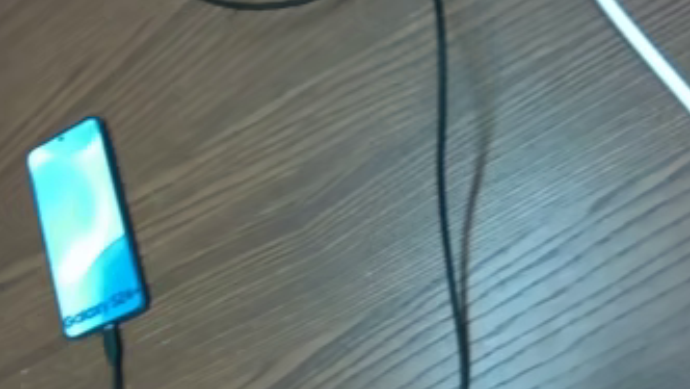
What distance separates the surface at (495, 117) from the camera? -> 0.419 metres.
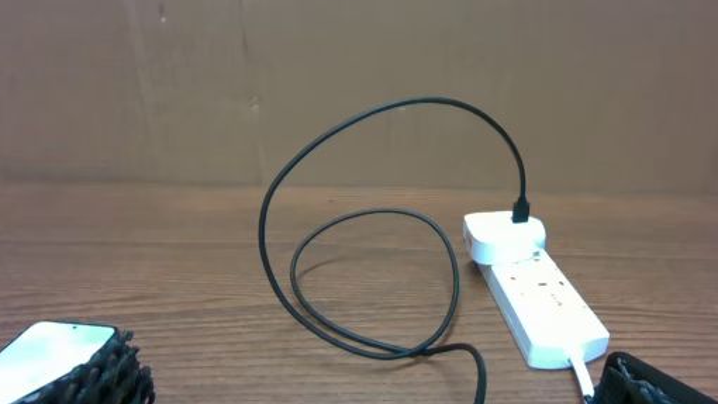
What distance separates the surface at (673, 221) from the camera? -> 0.532 metres.
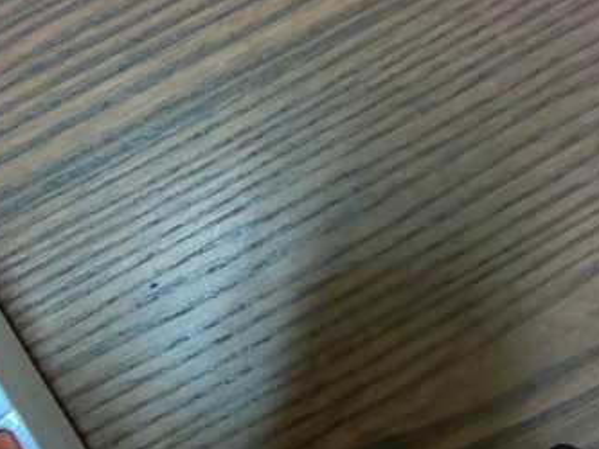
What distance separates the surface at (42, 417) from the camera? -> 0.110 metres.
